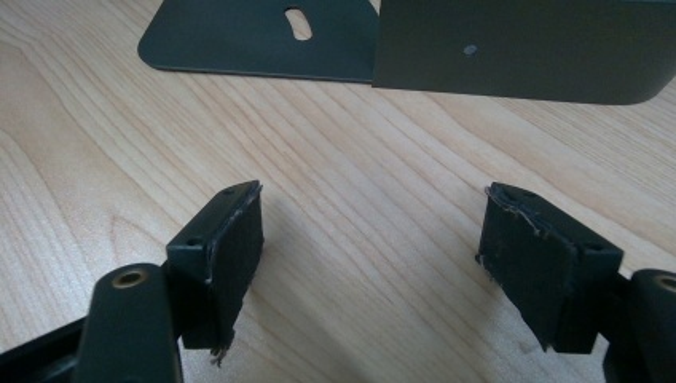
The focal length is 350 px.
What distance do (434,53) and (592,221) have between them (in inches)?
3.04

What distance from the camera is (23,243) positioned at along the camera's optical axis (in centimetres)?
10.7

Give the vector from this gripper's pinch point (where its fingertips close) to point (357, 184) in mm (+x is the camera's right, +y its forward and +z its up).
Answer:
(-2, 5, 9)

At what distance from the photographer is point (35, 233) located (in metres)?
0.11

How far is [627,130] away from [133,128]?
0.607 feet

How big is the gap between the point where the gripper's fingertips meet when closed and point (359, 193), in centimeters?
0.7

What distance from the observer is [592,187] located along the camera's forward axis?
11.6cm

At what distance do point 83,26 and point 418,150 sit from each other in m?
0.16

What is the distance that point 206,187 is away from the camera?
0.12 meters

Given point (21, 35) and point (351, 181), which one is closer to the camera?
point (351, 181)

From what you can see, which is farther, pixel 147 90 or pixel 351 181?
pixel 147 90

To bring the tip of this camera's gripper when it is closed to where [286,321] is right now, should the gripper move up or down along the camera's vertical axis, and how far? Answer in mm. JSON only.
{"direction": "down", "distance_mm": 30}

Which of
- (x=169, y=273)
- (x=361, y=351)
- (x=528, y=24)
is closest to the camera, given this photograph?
(x=169, y=273)

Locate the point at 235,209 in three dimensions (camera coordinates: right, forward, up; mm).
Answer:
(-23, 78, -4)

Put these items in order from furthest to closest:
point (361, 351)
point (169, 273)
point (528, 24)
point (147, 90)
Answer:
point (147, 90), point (528, 24), point (361, 351), point (169, 273)

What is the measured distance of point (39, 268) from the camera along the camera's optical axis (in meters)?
0.10

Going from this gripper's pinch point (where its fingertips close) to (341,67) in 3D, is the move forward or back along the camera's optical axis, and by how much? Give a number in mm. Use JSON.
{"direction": "forward", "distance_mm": 30}

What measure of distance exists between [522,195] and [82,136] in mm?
147

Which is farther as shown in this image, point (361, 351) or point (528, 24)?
point (528, 24)

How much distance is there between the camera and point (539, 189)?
0.382 feet

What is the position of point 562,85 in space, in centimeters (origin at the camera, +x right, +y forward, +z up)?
(8.6, 13.2, 4.1)

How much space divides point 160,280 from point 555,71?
14.4 centimetres

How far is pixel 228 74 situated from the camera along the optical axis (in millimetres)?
143

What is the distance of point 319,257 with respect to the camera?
4.14 inches

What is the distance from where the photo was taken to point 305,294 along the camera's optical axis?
0.10 metres

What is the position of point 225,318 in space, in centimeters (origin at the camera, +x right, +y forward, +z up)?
(-2.3, 7.1, -2.6)

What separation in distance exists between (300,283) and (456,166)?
0.07 meters
